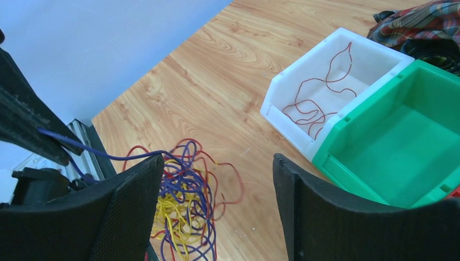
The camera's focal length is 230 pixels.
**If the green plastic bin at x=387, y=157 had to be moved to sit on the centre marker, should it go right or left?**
left

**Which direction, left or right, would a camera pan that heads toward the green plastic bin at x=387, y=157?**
right

